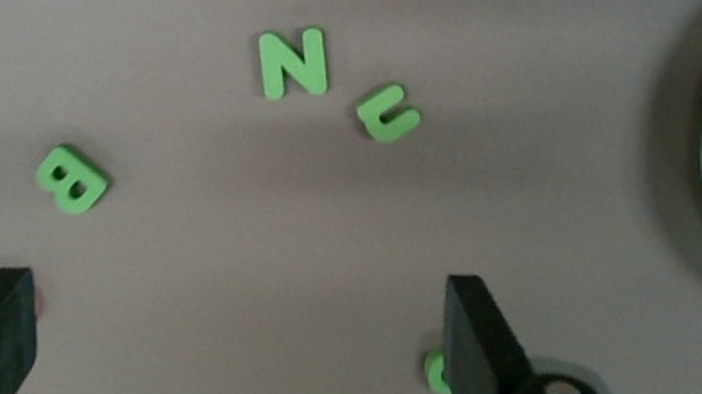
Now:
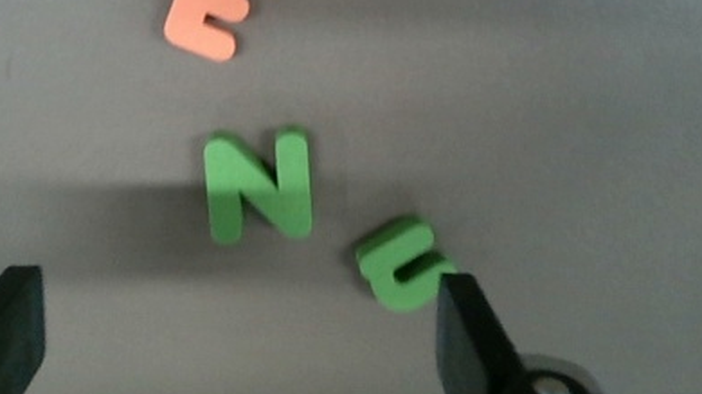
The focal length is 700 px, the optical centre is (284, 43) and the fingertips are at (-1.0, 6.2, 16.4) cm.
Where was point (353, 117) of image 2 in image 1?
[351, 19]
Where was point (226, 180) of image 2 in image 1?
[273, 59]
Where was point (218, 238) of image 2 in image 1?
[269, 95]
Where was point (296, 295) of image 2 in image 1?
[318, 135]
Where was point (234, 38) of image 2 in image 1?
out of view
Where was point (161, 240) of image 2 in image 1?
[233, 98]
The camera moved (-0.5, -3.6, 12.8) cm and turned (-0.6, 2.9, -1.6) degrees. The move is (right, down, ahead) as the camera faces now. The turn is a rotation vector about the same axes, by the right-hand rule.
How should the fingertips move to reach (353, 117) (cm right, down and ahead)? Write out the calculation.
Same point in image 1: (351, 19)
Lens distortion: small
Without the rotation = (351, 19) rotated by (0.6, -2.9, 1.6) degrees = (316, 13)
Disparity in y = 13 − 117 = -104 px
Pixels from centre = 13 − 43 = -30 px
Depth = (focal length × move down − pixels from centre × move ahead) ÷ disparity = (700 × (-3.6) − (-30) × 12.8) ÷ (-104) = (-2520 − (-384)) ÷ (-104) = -2136 ÷ (-104) = 20.5 cm
Right of the camera = (x − centre x) × depth ÷ focal length = (353 − 284) × 20.5 ÷ 700 = 2.0 cm
Down from the camera = (y − centre y) × depth ÷ focal length = (117 − 43) × 20.5 ÷ 700 = 2.2 cm
Offset = (right, down, depth) − fingertips = (2.0, 2.2, 20.5) − (-1.0, 6.2, 16.4) = (3.0, -4.0, 4.1) cm
Is that point where the fingertips would close? no
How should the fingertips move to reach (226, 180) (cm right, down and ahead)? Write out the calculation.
Same point in image 1: (273, 59)
Lens distortion: small
Without the rotation = (273, 59) rotated by (0.6, -2.9, 1.6) degrees = (237, 51)
Disparity in y = 51 − 180 = -129 px
Pixels from centre = 51 − 43 = 8 px
Depth = (focal length × move down − pixels from centre × move ahead) ÷ disparity = (700 × (-3.6) − 8 × 12.8) ÷ (-129) = (-2520 − 102.4) ÷ (-129) = -2622.4 ÷ (-129) = 20.3 cm
Right of the camera = (x − centre x) × depth ÷ focal length = (226 − 284) × 20.3 ÷ 700 = -1.7 cm
Down from the camera = (y − centre y) × depth ÷ focal length = (180 − 43) × 20.3 ÷ 700 = 4.0 cm
Offset = (right, down, depth) − fingertips = (-1.7, 4.0, 20.3) − (-1.0, 6.2, 16.4) = (-0.7, -2.2, 3.9) cm
Is that point where the fingertips would close? no
